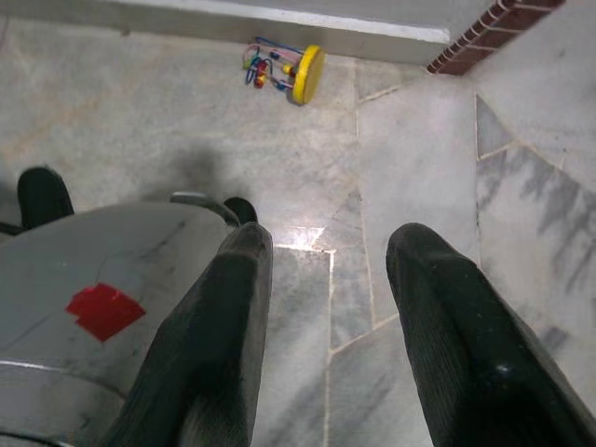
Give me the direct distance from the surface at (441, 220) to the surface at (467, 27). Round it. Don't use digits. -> twelve inches
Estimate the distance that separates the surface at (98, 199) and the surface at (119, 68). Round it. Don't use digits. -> nine inches
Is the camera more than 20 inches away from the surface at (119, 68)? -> yep
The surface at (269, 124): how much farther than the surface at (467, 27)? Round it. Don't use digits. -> five inches
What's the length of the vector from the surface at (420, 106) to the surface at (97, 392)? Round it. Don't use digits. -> twenty-six inches
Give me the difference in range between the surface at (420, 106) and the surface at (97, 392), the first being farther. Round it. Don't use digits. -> twenty-two inches
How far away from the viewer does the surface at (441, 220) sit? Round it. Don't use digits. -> twenty-six inches
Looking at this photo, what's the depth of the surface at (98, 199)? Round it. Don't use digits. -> twenty-four inches
